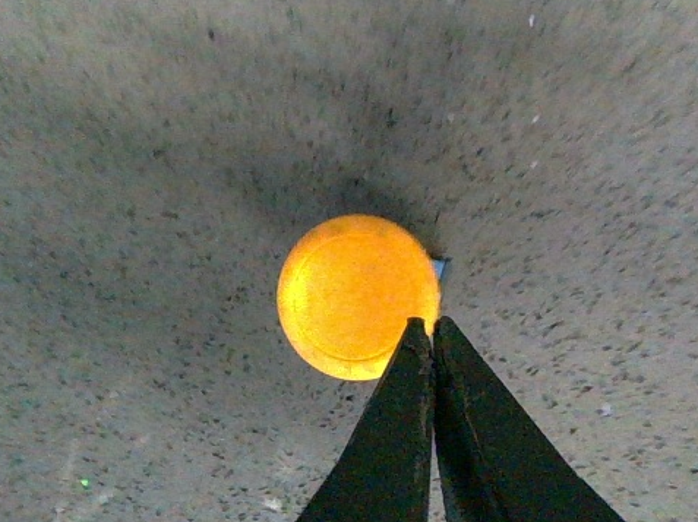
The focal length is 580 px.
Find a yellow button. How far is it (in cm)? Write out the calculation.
Location: (359, 275)
Edge pixels: (293, 347), (417, 243)
Span in pixels = sqrt((417 - 293)^2 + (347 - 243)^2) = 162 px
Actual span ≈ 3.6 cm
Distance from the camera = focal length * actual span / span in pixels = 580 * 3.6 / 162 = 12.9 cm
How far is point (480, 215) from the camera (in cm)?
19.8
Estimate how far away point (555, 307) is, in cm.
19.3
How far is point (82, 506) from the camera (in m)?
0.206
